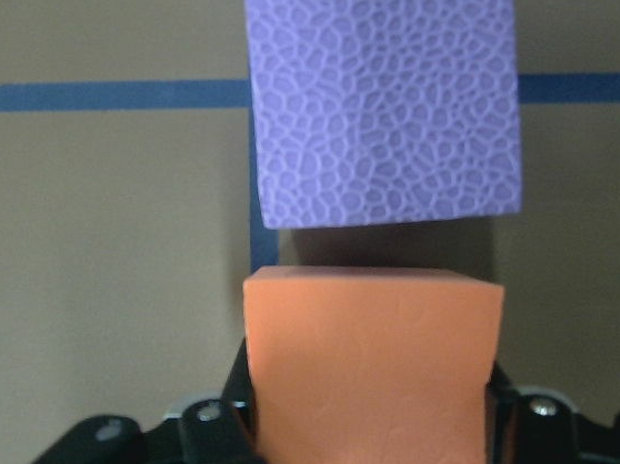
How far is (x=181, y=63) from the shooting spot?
18.0 centimetres

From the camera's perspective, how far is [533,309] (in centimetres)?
17.8

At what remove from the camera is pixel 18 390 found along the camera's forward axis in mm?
192

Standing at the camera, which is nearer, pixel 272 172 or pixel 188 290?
pixel 272 172

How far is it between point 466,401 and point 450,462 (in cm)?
1.5

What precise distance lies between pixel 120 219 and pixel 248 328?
8.6 centimetres

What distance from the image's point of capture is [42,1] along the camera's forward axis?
0.182 m

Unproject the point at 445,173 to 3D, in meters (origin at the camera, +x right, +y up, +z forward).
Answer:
(0.030, 0.013, 0.116)

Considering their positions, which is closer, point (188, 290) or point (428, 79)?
point (428, 79)

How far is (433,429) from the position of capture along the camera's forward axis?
0.399 ft

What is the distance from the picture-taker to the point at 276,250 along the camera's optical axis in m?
0.183

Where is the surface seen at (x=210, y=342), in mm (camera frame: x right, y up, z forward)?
(-35, -39, 186)

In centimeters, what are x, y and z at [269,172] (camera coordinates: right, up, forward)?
(-0.9, 1.3, 11.8)

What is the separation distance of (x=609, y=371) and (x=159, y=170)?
17.2cm

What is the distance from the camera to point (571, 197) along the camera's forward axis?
6.87 inches

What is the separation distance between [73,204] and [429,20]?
0.137 m

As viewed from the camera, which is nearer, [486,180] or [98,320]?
[486,180]

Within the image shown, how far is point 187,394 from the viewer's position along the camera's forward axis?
18.8 centimetres

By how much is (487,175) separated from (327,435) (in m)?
0.071

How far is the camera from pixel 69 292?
189mm
